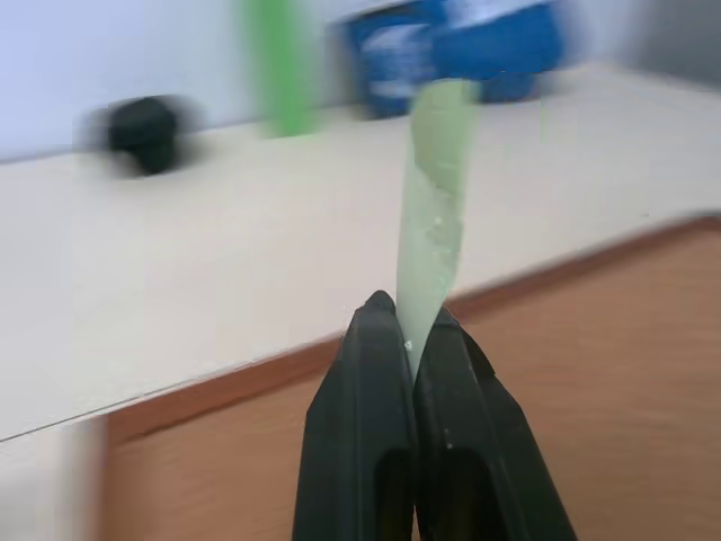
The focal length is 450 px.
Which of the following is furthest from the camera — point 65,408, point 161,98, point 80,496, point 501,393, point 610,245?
point 161,98

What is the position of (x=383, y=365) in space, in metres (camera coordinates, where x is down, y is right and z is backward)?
(0.013, 0.004, -0.066)

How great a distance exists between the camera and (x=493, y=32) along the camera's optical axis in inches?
18.55

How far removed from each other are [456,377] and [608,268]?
22.9cm

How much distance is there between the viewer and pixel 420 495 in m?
0.061

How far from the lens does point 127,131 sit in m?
0.387

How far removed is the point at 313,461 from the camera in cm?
5.8

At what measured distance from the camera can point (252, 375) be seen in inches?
7.99

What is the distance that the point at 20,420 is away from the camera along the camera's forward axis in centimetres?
20.1

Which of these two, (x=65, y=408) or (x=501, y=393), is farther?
(x=65, y=408)

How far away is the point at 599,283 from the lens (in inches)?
9.61

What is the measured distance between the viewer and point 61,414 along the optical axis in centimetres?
20.4

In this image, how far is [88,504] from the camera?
0.547 ft

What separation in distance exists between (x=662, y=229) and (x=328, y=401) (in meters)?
0.317

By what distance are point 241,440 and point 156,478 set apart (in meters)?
0.033

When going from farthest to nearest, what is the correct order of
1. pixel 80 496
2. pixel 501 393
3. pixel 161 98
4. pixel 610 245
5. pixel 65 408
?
pixel 161 98
pixel 610 245
pixel 65 408
pixel 80 496
pixel 501 393

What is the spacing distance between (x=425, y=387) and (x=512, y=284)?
0.196 metres

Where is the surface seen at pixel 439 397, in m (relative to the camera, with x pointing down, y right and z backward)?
(0.017, 0.011, -0.062)

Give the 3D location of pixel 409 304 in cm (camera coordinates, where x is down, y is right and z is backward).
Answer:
(0.5, 0.9, -7.7)

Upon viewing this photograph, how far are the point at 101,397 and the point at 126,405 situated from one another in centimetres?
1.4

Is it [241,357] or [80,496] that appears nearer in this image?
[80,496]

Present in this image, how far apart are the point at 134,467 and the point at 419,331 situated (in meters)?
0.152

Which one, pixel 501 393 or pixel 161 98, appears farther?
pixel 161 98
